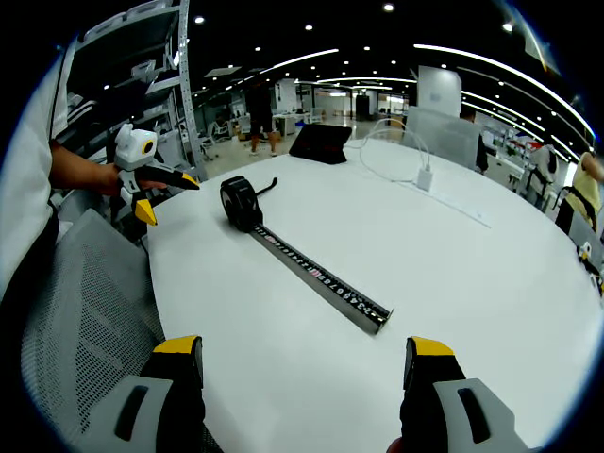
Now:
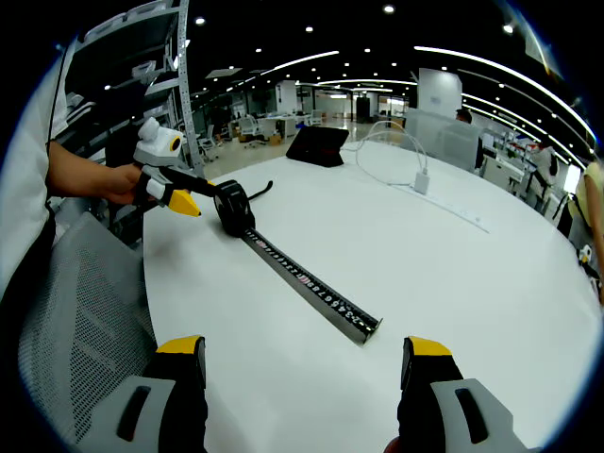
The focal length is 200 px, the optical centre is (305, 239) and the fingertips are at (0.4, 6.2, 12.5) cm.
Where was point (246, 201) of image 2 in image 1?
[254, 197]
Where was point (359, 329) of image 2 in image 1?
[371, 320]
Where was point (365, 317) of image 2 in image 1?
[376, 308]
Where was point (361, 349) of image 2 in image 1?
[373, 340]
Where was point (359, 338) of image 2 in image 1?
[371, 328]
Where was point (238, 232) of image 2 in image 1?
[246, 228]
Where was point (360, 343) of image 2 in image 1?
[371, 334]
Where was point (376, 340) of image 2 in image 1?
[387, 330]
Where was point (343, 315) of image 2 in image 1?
[355, 307]
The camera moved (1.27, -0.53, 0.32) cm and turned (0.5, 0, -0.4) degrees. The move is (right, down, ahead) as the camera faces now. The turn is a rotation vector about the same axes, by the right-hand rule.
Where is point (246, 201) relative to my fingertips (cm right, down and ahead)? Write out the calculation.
In image 1: (254, 197)
Lens distortion: small
Without the rotation = (254, 197) rotated by (-0.5, 0, 0.4) degrees = (254, 198)
Disparity in x = 254 - 246 = 8 px, too small to triangulate
Depth by eye ≈ 31.1 cm
Right of the camera ≈ -9.5 cm
Down from the camera ≈ -6.3 cm
Offset = (right, down, depth) - fingertips = (-9.5, -6.3, 31.1) - (0.4, 6.2, 12.5) = (-9.9, -12.5, 18.6) cm
Between the fingers? no
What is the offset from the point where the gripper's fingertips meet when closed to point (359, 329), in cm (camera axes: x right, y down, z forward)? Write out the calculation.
In image 1: (371, 320)
Lens distortion: too large to triangulate
Depth by eye ≈ 17.3 cm
Right of the camera ≈ 5.2 cm
Down from the camera ≈ 8.6 cm
Offset = (right, down, depth) - fingertips = (5.2, 8.6, 17.3) - (0.4, 6.2, 12.5) = (4.8, 2.4, 4.8) cm
Between the fingers? no
